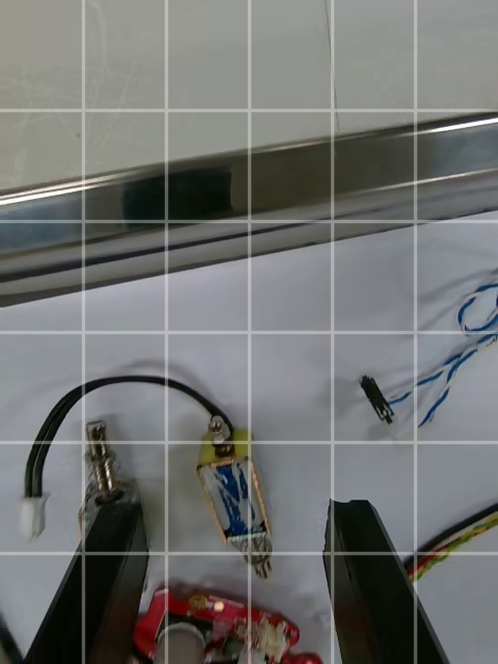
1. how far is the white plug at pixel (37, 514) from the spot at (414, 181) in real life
~14.0 centimeters
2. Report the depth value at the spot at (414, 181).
~8.7 centimeters
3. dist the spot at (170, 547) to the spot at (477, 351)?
~12.1 centimeters
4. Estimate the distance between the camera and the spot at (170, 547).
~13.7 centimeters
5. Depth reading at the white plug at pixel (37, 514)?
~12.6 centimeters
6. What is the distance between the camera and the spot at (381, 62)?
~10.8 centimeters
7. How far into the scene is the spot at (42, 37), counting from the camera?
~9.2 centimeters
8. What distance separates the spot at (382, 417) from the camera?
~12.6 centimeters
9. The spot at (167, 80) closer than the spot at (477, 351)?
Yep
